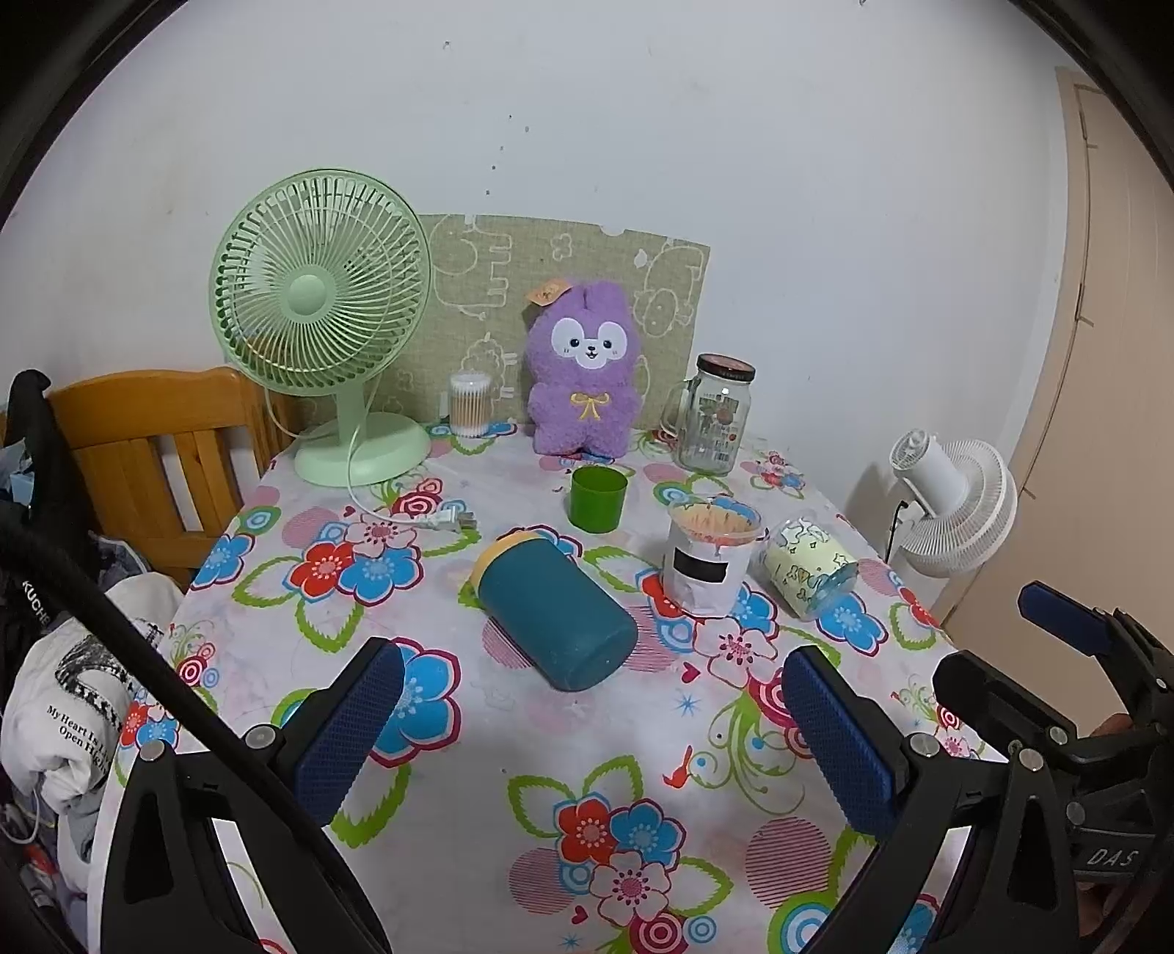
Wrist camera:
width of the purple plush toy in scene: 0.122 m
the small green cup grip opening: 0.048 m
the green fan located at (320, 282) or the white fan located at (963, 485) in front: the green fan
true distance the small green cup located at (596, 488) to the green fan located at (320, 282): 0.318 m
